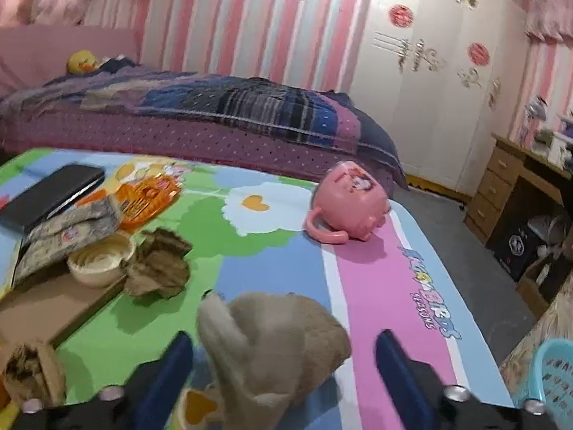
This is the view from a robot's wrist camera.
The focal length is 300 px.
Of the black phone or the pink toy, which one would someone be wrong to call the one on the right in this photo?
the black phone
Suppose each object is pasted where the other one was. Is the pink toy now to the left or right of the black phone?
left
